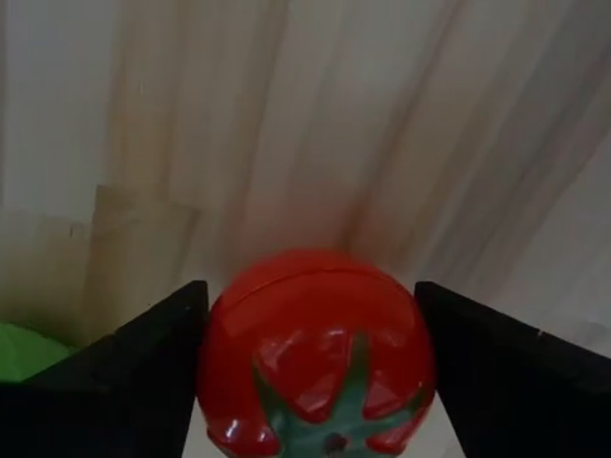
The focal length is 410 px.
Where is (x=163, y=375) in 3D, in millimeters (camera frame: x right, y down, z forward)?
(-25, 26, 71)

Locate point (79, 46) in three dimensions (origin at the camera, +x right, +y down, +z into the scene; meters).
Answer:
(-0.049, -0.040, 0.085)

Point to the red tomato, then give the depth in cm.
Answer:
(317,353), 7.8 cm

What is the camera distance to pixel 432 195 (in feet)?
0.362

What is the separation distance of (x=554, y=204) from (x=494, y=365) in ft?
0.199

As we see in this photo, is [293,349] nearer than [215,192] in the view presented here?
Yes

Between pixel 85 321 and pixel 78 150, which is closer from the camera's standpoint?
pixel 78 150

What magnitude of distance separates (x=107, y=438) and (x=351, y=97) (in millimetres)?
82

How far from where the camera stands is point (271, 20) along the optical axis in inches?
3.45

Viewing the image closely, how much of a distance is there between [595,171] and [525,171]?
19 mm

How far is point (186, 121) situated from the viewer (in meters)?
0.095

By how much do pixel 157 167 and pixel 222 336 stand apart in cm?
4.5

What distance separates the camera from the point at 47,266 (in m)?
0.109

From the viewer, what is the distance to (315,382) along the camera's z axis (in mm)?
78

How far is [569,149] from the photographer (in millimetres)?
108

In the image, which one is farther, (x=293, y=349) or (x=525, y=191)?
(x=525, y=191)

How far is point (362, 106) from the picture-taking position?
0.098m

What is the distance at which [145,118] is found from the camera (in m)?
0.094
